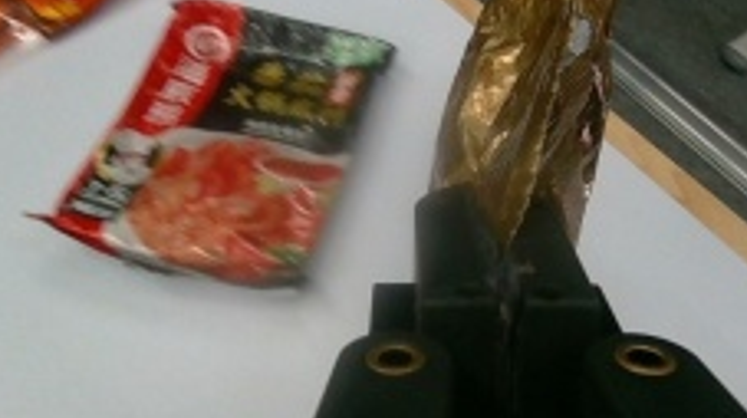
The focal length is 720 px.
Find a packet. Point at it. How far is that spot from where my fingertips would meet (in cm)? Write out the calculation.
Where the fingertips would meet: pixel (462, 254), depth ≈ 11.2 cm
Packet: pixel (205, 182), depth ≈ 39.5 cm
Forward = object depth − fingertip depth = 39.5 − 11.2 = 28.3 cm
Right of the fingertips ≈ -11.9 cm
Down from the fingertips ≈ -2.3 cm
Straight-line distance = √(forward² + right² + down²) = √(28.3² + (-11.9)² + (-2.3)²) = 30.8 cm
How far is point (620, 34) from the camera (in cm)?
146.3
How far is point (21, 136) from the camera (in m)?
0.44
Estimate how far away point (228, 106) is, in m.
0.45
